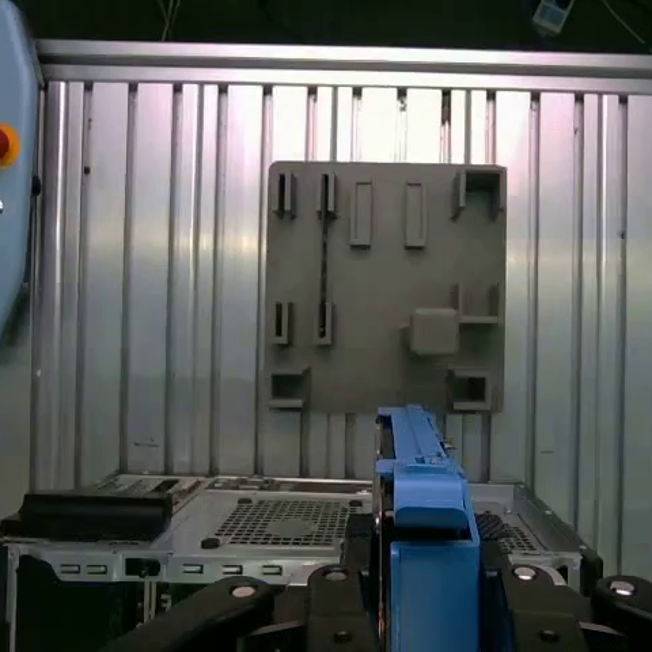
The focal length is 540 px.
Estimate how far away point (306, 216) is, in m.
0.469
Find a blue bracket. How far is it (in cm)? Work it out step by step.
Position in the image: (435, 546)
Endpoints: (394, 533), (476, 525)
Size in the image = √((476 − 394)² + (533 − 525)²) = 82 px
True size ≈ 2.1 cm
Depth = focal length × true size ÷ size in the image = 540 × 2.1 ÷ 82 = 13.8 cm
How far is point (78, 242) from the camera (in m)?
0.475
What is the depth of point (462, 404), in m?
0.434
